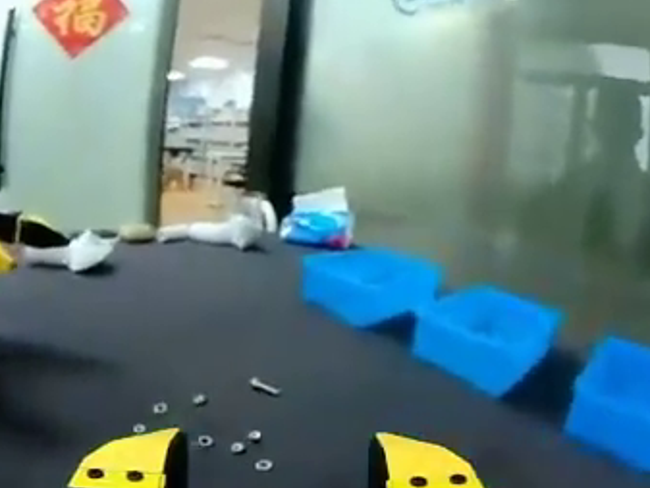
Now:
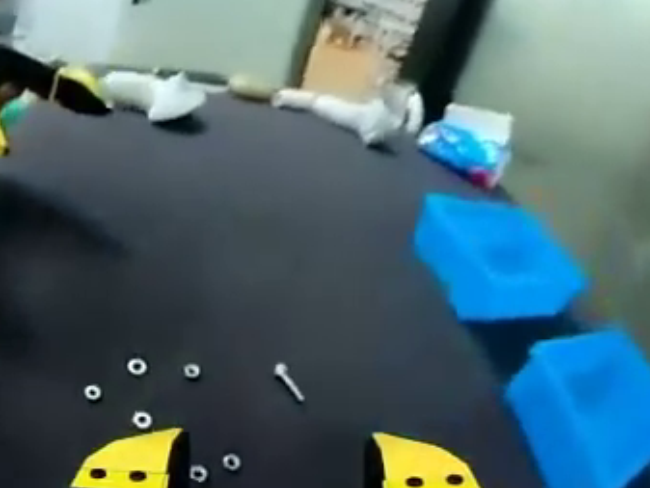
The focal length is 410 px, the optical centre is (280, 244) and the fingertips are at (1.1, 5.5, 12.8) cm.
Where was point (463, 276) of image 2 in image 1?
[349, 297]
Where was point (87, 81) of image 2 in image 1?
[45, 223]
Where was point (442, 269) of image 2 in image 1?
[332, 302]
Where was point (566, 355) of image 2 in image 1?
[447, 309]
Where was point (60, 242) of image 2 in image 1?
[52, 365]
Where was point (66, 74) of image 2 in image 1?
[26, 219]
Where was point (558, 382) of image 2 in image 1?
[450, 325]
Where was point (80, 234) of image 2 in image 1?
[58, 362]
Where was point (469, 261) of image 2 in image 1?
[349, 284]
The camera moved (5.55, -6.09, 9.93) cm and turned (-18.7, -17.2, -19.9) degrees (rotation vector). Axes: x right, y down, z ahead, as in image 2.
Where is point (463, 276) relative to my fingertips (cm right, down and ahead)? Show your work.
Same point in image 1: (349, 297)
Lens distortion: noticeable, but triangulation still works here
With the camera's turn undone = (349, 297) rotated by (18.7, 17.2, 19.9) degrees = (484, 208)
Shift in y = 208 − 276 = -68 px
Pixels from centre = 208 − 244 = -36 px
Depth = (focal length × move down − pixels from centre × move ahead) ÷ shift = (410 × (-6.09) − (-36) × 9.93) ÷ (-68) = (-2496.9 − (-357.48)) ÷ (-68) = -2139.42 ÷ (-68) = 31.5 cm
Right of the camera ≈ 15.1 cm
Down from the camera ≈ 2.7 cm
From the fingertips = (right, down, depth) − fingertips = (15.1, 2.7, 31.5) − (1.1, 5.5, 12.8) = (14.0, -2.8, 18.7) cm
Between the fingers? no
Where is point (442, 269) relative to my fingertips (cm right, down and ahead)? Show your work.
Same point in image 1: (332, 302)
Lens distortion: small
With the camera's turn undone = (332, 302) rotated by (18.7, 17.2, 19.9) degrees = (463, 206)
Shift in y = 206 − 269 = -63 px
Pixels from centre = 206 − 244 = -38 px
Depth = (focal length × move down − pixels from centre × move ahead) ÷ shift = (410 × (-6.09) − (-38) × 9.93) ÷ (-63) = (-2496.9 − (-377.34)) ÷ (-63) = -2119.56 ÷ (-63) = 33.6 cm
Right of the camera ≈ 14.1 cm
Down from the camera ≈ 2.2 cm
From the fingertips = (right, down, depth) − fingertips = (14.1, 2.2, 33.6) − (1.1, 5.5, 12.8) = (13.0, -3.3, 20.8) cm
Between the fingers? no
